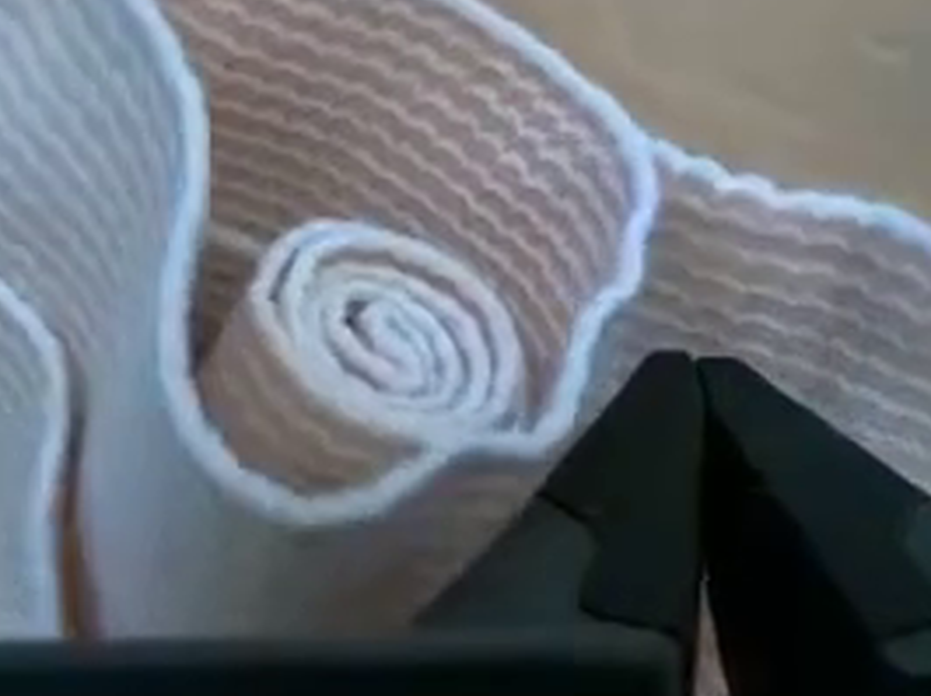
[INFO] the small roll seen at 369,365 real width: 3.1 centimeters.
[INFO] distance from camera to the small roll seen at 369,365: 10.9 centimeters.
